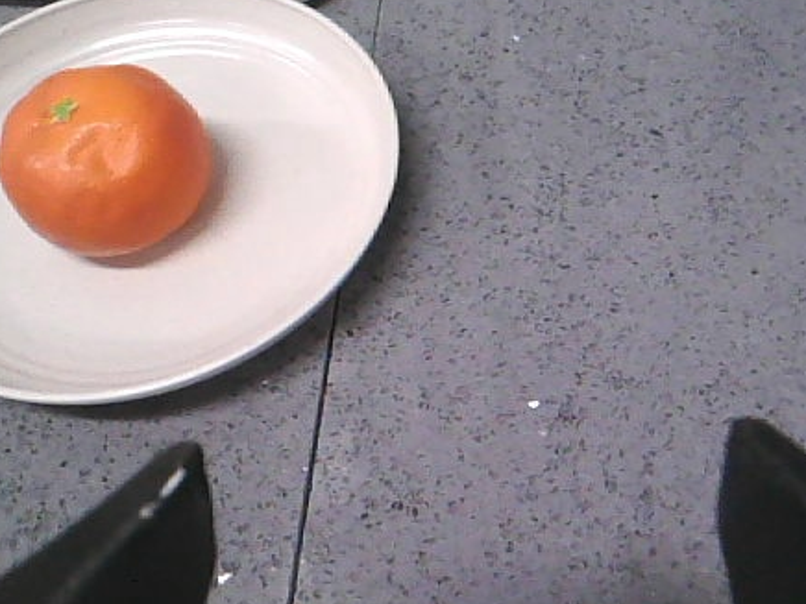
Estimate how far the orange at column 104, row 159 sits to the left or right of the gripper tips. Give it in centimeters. left: 11.9
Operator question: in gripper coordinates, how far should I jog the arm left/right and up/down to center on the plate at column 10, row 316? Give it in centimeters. left: 16.2 and down: 6.5
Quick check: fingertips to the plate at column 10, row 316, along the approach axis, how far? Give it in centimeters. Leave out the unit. 20.1
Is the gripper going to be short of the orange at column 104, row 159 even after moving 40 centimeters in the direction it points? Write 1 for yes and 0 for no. 0
